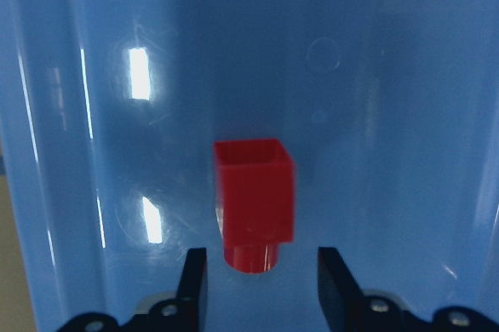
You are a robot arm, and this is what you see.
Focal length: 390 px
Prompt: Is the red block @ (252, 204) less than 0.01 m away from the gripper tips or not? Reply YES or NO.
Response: NO

